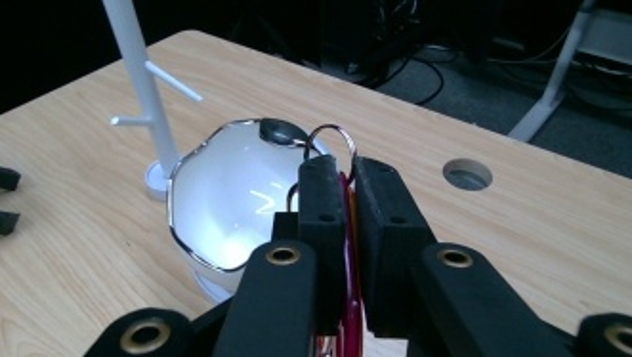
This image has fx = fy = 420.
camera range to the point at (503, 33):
2.1 m
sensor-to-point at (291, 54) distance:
1.6 m
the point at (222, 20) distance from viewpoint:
1.6 m
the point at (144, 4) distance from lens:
1.3 m
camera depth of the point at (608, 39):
1.4 m
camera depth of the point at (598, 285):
0.3 m
